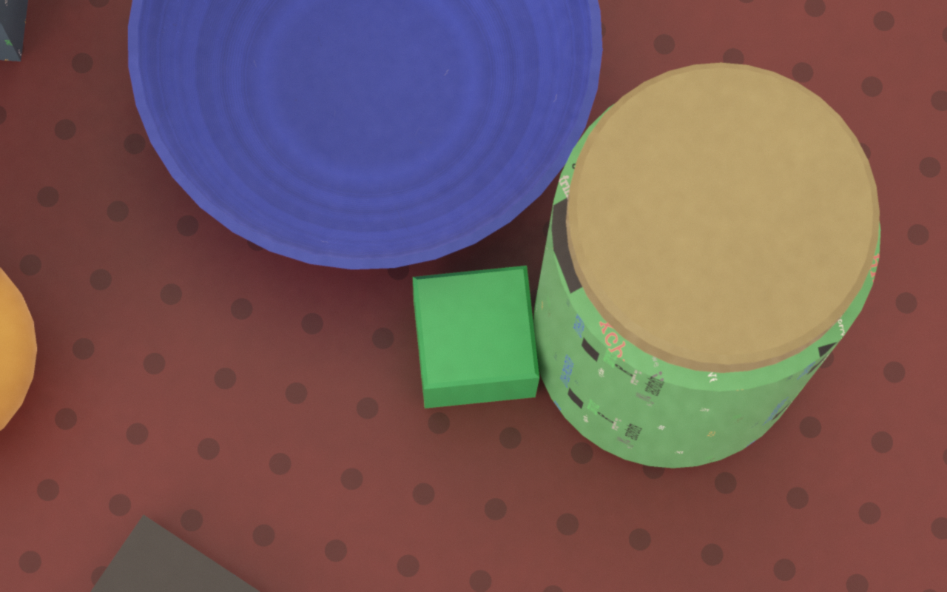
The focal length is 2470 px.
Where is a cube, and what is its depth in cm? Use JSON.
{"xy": [476, 337], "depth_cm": 73.1}
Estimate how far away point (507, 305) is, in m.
0.733
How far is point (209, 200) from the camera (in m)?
0.734
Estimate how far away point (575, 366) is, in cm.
68.3
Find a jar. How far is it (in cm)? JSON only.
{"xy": [702, 262], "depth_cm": 61.5}
